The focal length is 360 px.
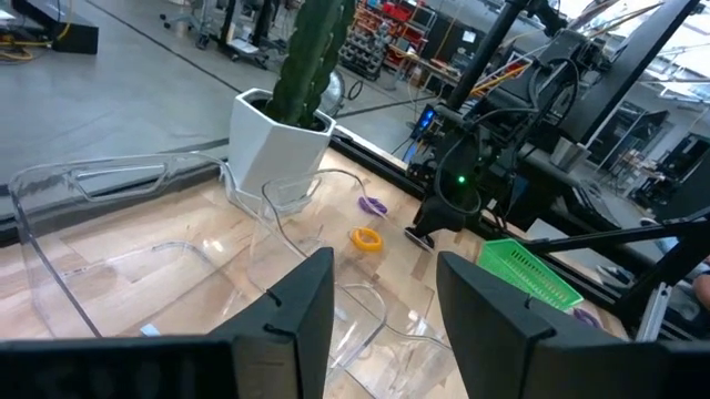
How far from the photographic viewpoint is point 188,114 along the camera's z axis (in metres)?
2.33

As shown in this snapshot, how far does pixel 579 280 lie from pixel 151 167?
69.2 cm

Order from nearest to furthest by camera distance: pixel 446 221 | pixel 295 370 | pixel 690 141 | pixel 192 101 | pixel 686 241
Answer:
1. pixel 295 370
2. pixel 446 221
3. pixel 686 241
4. pixel 192 101
5. pixel 690 141

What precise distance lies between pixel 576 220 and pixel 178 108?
7.859 ft

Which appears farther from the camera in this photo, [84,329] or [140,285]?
[140,285]

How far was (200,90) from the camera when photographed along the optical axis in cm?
267.5

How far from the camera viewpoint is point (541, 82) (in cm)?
48.2

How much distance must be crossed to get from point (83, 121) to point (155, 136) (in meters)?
0.34

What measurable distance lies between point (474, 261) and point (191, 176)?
0.41 metres

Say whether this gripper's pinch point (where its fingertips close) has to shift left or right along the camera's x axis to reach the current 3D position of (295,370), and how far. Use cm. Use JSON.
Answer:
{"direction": "left", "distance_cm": 2.1}

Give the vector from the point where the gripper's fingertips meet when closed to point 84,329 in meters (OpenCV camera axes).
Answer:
(-0.212, 0.075, 0.153)

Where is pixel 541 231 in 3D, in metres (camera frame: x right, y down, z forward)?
(0.378, 0.057, 0.735)

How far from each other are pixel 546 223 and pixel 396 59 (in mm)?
3411

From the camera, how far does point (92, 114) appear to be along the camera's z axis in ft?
6.40

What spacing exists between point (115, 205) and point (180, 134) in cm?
197.6

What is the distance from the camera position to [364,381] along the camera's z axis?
0.31 meters

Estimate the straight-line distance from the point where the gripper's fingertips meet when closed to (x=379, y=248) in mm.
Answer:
360

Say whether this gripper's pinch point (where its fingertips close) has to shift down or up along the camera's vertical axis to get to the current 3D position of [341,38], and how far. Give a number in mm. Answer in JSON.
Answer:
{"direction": "up", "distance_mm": 217}

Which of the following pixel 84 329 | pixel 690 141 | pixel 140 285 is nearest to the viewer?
pixel 84 329

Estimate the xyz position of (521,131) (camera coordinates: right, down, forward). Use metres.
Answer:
(0.230, -0.101, 0.502)

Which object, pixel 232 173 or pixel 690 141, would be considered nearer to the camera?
pixel 232 173

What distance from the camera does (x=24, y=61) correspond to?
2.11 meters

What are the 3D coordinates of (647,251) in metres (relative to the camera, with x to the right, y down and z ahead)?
(0.557, 0.092, 0.685)

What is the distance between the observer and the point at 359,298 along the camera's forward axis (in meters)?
0.39

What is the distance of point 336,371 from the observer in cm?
31.1

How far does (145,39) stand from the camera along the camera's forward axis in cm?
305.3

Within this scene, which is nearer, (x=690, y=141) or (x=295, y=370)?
(x=295, y=370)
